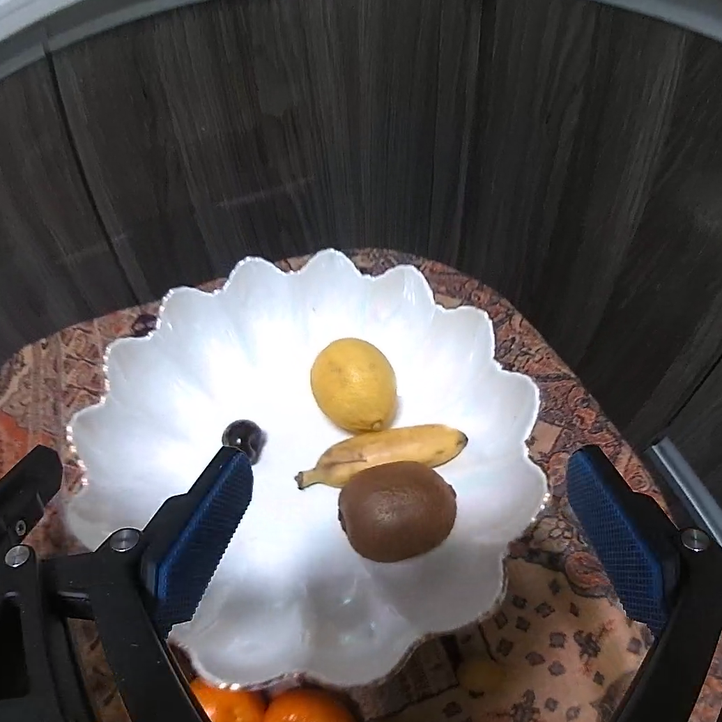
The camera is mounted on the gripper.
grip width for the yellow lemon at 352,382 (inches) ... 2.1
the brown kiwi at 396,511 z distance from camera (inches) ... 7.9
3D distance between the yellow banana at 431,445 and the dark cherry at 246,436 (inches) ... 4.6
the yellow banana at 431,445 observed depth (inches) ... 9.9
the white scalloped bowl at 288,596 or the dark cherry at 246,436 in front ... white scalloped bowl
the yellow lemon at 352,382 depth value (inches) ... 10.0
